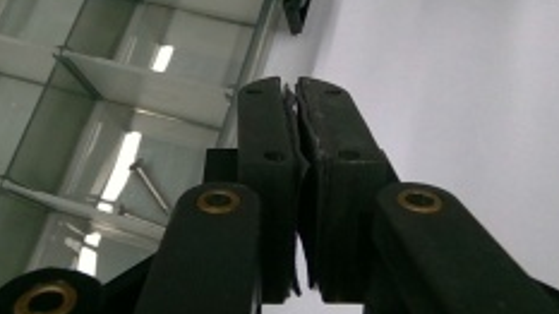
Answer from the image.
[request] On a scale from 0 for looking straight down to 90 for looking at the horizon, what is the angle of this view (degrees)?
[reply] 17°
